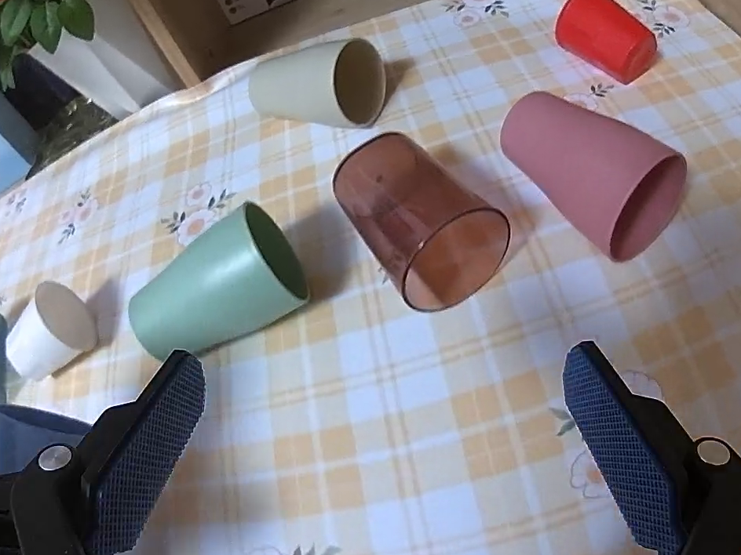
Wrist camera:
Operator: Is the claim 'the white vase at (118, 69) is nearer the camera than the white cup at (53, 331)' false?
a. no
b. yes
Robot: b
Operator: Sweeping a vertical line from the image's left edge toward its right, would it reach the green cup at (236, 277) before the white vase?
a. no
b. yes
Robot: a
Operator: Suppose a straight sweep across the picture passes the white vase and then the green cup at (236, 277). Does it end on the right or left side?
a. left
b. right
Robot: b
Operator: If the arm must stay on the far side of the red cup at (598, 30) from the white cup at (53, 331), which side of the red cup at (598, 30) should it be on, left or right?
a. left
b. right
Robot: b
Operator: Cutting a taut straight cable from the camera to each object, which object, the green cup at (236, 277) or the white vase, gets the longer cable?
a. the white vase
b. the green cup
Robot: a
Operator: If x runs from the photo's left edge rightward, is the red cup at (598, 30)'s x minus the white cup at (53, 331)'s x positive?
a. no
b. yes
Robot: b
